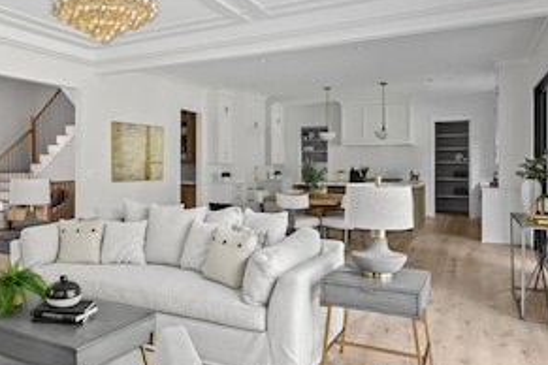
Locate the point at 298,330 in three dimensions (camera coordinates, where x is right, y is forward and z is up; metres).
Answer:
(0.10, 3.02, -0.80)

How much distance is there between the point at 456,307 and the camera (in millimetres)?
4904

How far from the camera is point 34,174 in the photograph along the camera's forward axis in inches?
338

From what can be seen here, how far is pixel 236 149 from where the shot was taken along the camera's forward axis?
10.4m

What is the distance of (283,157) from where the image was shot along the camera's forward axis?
12.6 meters

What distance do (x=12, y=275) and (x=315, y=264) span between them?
1.78 m

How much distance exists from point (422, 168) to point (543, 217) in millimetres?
7576

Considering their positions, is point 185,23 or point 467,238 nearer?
point 185,23

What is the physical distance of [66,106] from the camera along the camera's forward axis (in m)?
8.93

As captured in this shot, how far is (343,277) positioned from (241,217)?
1.08m

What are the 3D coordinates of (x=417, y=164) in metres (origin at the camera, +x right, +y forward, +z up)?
(2.90, 12.33, 0.41)

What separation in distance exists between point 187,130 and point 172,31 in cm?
395

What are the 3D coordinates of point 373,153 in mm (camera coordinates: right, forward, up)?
(2071, 12583, 670)

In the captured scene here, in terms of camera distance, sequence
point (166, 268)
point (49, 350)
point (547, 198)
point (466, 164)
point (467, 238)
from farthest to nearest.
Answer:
1. point (466, 164)
2. point (467, 238)
3. point (547, 198)
4. point (166, 268)
5. point (49, 350)

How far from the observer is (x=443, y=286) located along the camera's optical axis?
5650 millimetres

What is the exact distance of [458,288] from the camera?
18.4 feet

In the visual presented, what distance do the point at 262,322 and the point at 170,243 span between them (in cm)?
115

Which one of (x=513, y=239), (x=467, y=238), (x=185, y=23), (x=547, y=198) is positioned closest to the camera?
(x=547, y=198)

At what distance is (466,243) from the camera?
8483mm

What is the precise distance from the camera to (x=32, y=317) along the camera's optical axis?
2582mm

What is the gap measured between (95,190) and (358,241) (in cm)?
424

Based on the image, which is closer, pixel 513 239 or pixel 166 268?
pixel 166 268
